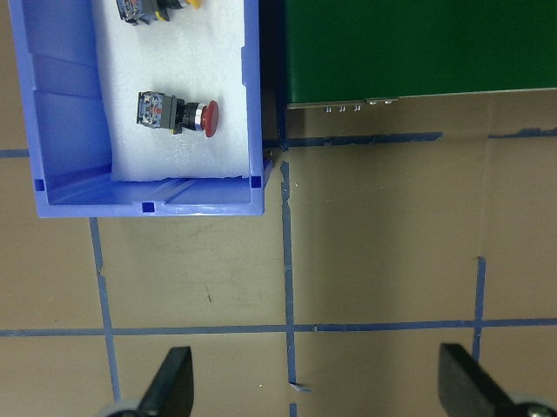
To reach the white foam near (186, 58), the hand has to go left.
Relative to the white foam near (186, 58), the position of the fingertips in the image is lower.
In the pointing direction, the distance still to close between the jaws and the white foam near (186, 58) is 29.5 cm.
